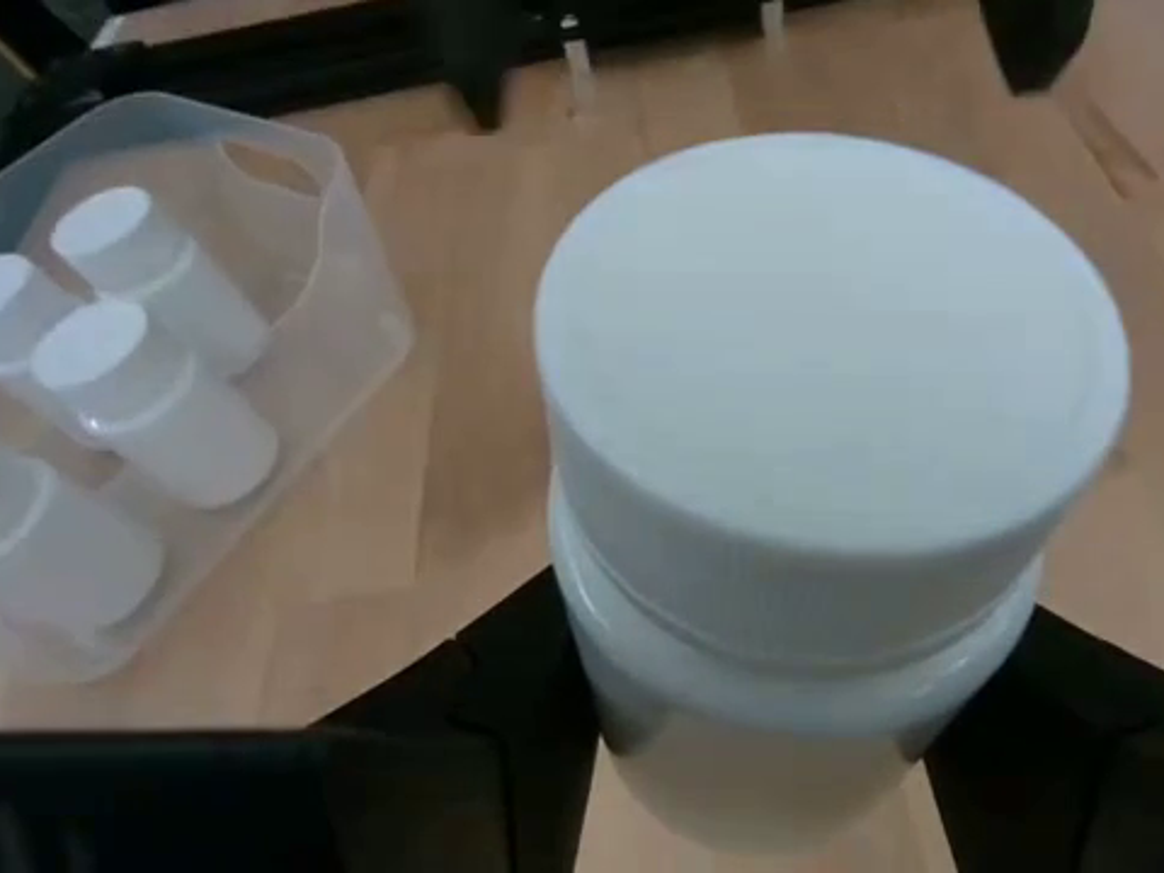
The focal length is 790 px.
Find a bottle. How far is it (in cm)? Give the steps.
Position in the image: (161, 411)
Edges: (117, 452), (198, 358)
Span in pixels = √((198 - 117)² + (452 - 358)²) = 124 px
True span ≈ 3.7 cm
Distance = focal length × true span / span in pixels = 790 × 3.7 / 124 = 23.6 cm
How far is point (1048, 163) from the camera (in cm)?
31.8
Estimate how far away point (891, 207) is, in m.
0.063
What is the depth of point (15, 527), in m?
0.220
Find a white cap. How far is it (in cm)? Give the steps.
Position in the image: (835, 352)
Edges: (546, 400), (1126, 400)
Span in pixels = 1126 - 546 = 580 px
True span ≈ 3.9 cm
Distance = focal length × true span / span in pixels = 790 × 3.9 / 580 = 5.3 cm
